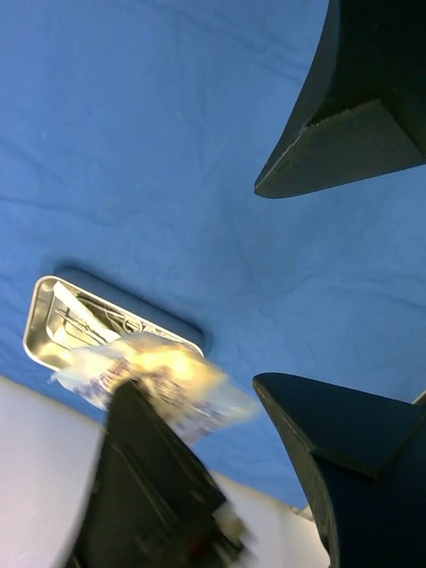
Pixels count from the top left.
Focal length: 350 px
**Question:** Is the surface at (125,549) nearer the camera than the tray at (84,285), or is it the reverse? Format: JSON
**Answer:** {"estimate": "surface at (125,549)"}

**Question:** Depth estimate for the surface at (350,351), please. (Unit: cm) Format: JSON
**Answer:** {"estimate_cm": 45.3}

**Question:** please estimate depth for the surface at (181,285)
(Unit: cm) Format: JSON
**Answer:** {"estimate_cm": 45.3}

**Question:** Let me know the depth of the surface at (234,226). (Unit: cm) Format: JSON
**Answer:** {"estimate_cm": 40.2}

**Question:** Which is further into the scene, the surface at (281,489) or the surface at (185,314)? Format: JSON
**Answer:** {"estimate": "surface at (281,489)"}

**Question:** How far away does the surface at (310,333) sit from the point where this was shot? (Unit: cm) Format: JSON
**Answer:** {"estimate_cm": 45.1}

